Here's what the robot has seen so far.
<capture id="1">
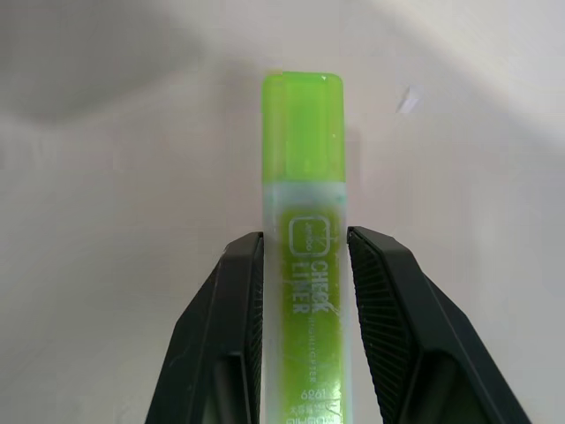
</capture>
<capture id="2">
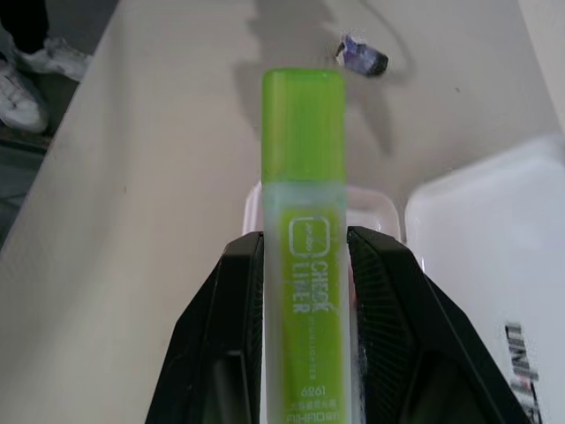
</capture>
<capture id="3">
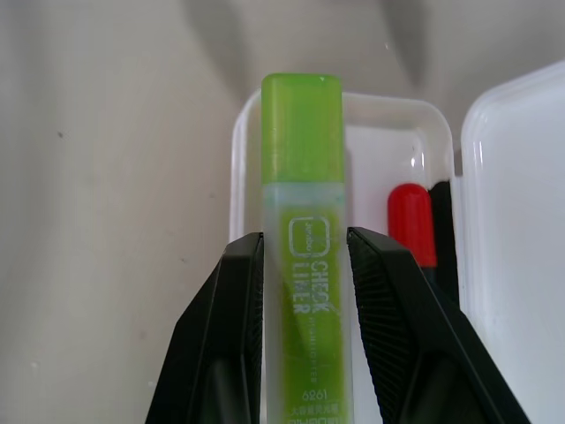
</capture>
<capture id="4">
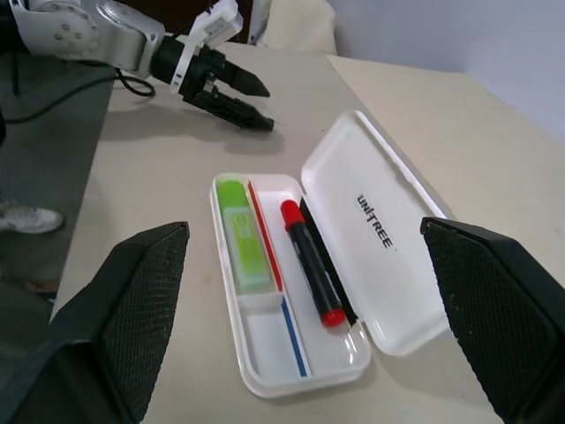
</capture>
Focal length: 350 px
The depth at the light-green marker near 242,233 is 28.0 cm.
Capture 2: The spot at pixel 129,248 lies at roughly 16.5 cm from the camera.
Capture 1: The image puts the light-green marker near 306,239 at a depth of 9.1 cm.
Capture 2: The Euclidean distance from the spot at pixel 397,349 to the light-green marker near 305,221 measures 4.0 cm.
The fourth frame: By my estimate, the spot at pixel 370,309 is 25.3 cm from the camera.
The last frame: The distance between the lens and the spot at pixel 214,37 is 36.0 cm.
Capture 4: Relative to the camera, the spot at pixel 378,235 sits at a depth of 26.0 cm.
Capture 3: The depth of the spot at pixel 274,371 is 9.2 cm.
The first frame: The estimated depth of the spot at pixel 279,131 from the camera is 9.3 cm.
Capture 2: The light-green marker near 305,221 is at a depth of 9.4 cm.
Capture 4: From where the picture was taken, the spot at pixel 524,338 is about 6.1 cm away.
